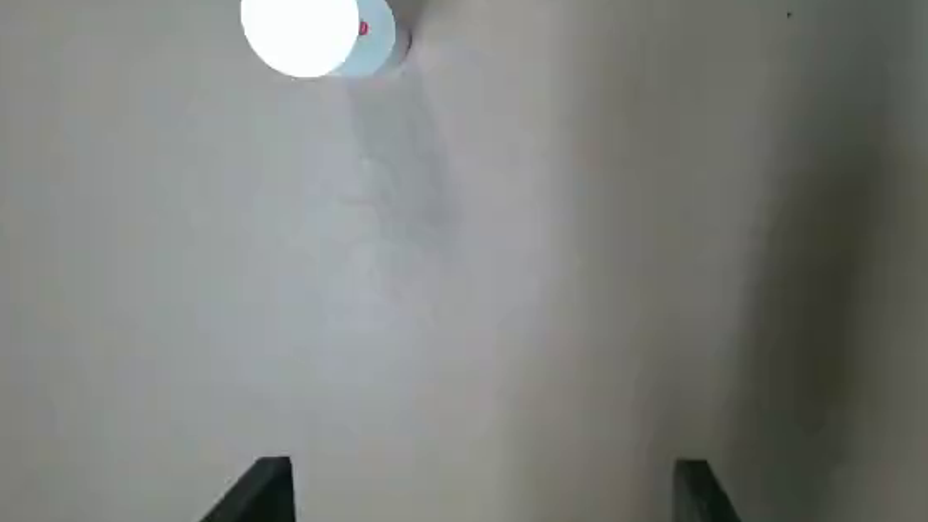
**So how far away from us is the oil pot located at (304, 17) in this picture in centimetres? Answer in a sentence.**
It's roughly 32.3 cm from the lens.

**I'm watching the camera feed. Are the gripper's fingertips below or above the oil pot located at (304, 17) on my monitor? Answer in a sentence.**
In the frame, the gripper's fingertips are below the oil pot located at (304, 17).

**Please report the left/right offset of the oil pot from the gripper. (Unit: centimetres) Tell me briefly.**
Around 10.4 cm to the left.

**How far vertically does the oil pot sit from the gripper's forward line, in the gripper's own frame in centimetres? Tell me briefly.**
Roughly 14.9 cm up.

